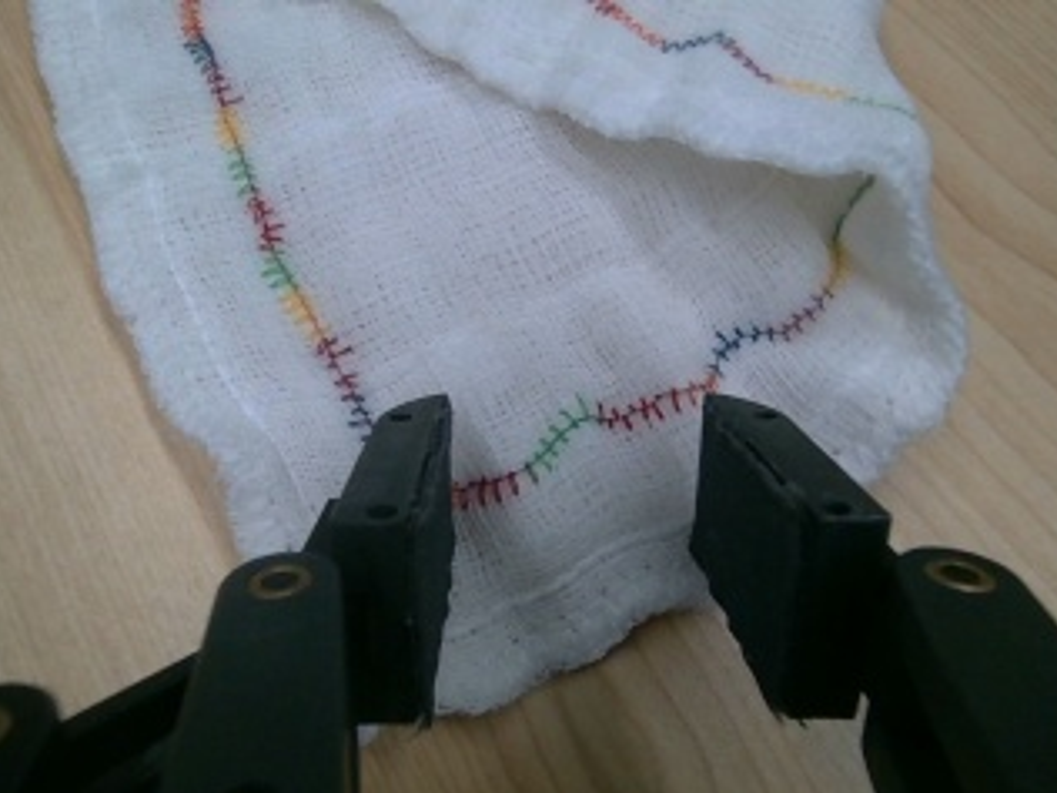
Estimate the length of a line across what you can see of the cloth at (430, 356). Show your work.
True size ~ 13.7 cm
Opposite edges: (142, 356), (961, 356)
Size in pixels = 961 - 142 = 819 px
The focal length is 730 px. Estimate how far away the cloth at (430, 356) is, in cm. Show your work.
Depth = focal length * true size / size in pixels = 730 * 13.7 / 819 = 12.2 cm
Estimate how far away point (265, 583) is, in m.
0.065
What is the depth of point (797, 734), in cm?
10.8
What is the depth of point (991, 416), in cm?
12.5
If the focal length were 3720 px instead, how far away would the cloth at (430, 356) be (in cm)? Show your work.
Depth = focal length * true size / size in pixels = 3720 * 13.7 / 819 = 62.2 cm
